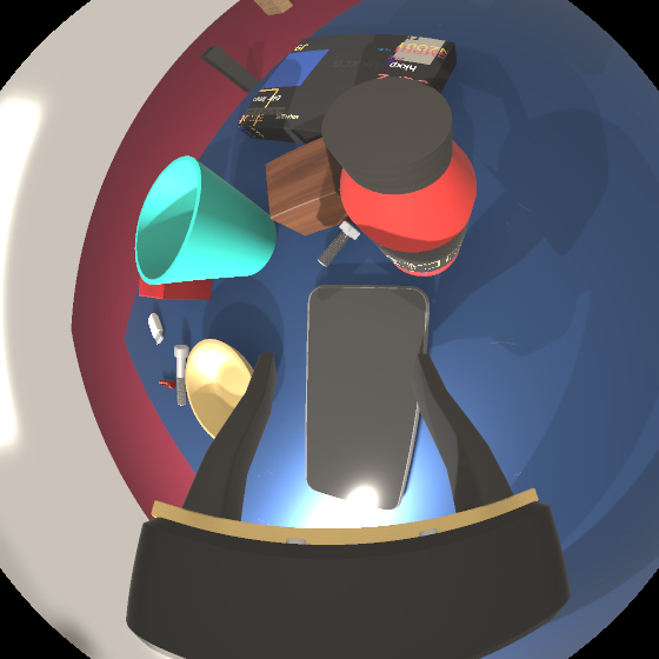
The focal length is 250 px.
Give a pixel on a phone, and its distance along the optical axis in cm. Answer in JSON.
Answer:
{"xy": [363, 390], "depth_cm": 14.7}

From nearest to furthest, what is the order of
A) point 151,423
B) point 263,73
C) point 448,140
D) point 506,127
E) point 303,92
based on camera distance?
1. point 448,140
2. point 506,127
3. point 303,92
4. point 263,73
5. point 151,423

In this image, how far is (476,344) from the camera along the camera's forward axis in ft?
0.414

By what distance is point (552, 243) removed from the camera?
10.1cm

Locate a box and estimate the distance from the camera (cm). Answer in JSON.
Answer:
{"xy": [333, 73], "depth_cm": 12.0}

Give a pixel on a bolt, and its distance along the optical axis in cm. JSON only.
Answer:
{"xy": [337, 244], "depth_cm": 14.7}

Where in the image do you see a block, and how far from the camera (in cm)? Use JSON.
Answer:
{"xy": [306, 188], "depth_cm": 11.8}

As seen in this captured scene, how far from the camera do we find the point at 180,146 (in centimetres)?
132.3

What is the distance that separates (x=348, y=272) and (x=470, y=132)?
0.130 m

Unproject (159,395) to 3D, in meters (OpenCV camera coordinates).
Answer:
(-0.219, 0.086, 0.267)

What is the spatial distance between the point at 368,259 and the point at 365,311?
1.29 inches

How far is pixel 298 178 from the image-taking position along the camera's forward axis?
0.393 feet

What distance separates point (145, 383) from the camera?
0.284 m

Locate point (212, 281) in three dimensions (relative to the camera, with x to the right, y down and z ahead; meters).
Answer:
(-0.104, -0.042, 0.206)

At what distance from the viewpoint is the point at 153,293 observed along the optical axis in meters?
0.168

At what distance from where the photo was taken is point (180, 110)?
137.7cm

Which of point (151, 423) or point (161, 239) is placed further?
point (151, 423)

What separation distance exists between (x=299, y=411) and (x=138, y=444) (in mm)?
2812

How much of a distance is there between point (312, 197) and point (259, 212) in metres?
0.055

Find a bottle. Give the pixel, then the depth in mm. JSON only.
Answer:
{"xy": [403, 171], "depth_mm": 43}

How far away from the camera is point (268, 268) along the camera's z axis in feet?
0.589

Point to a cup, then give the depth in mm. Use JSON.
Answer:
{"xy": [212, 233], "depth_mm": 114}

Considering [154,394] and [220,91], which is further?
[220,91]
